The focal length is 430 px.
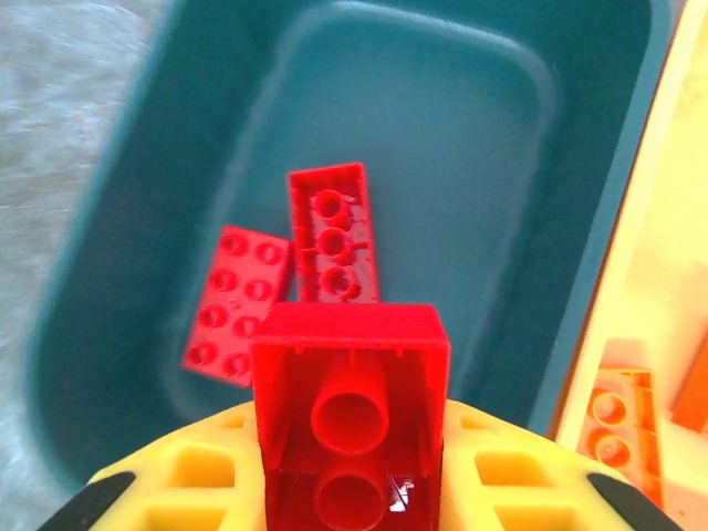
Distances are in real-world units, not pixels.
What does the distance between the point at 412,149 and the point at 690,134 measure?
120 millimetres

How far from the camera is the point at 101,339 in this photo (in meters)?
0.168

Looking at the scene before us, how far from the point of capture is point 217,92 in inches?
7.41

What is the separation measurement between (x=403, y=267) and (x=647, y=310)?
10.4cm

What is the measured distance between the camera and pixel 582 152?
0.155 meters

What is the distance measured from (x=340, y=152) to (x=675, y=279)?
0.511 ft

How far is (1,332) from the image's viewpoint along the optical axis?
21.8 centimetres

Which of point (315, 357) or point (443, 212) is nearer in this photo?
point (315, 357)

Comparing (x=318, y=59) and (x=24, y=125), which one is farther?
(x=24, y=125)

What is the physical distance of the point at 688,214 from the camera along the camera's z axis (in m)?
0.182

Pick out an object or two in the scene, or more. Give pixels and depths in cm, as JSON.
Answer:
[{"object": "red lego", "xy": [350, 382], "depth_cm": 6.7}, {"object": "dark teal container", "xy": [488, 155], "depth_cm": 19.6}]

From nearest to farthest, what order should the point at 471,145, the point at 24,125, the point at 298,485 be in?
the point at 298,485 → the point at 471,145 → the point at 24,125

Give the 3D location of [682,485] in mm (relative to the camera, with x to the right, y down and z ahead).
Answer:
(128, 88, 170)

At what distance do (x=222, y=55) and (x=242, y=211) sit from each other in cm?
6.8

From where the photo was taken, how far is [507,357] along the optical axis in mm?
157

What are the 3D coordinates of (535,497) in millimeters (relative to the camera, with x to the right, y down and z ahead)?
(23, 31, 56)

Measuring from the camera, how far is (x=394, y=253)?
0.196 meters

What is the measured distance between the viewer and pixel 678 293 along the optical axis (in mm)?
179
